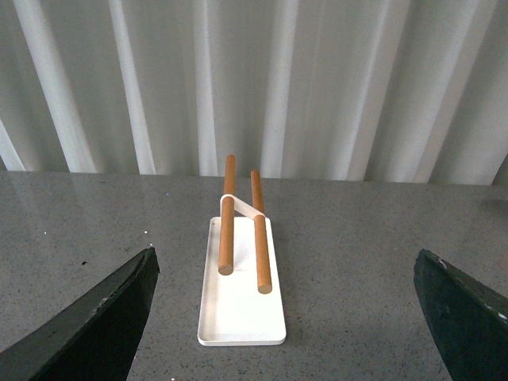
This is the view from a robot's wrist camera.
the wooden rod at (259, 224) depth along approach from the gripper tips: 25 cm
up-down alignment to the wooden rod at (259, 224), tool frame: down by 16 cm
